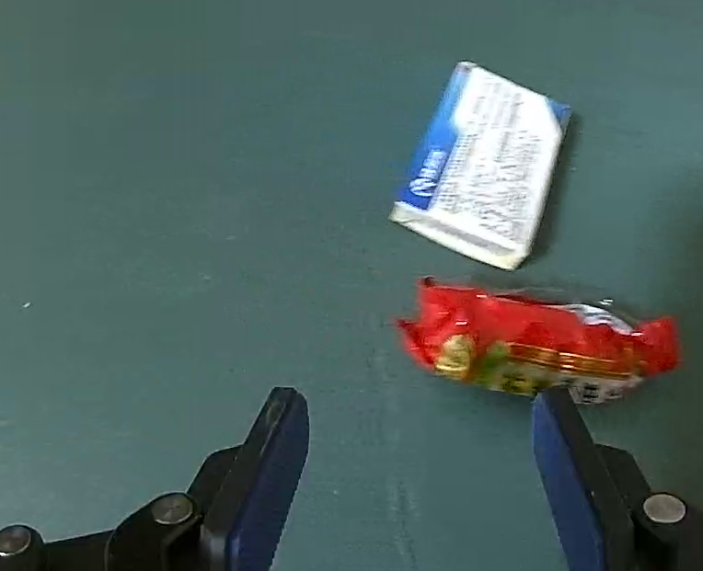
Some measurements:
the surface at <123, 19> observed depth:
11 inches.
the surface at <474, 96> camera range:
10 inches.
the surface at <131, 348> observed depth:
8 inches.
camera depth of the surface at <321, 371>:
9 inches.
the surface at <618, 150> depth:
11 inches.
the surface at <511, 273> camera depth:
9 inches.
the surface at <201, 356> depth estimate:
9 inches.
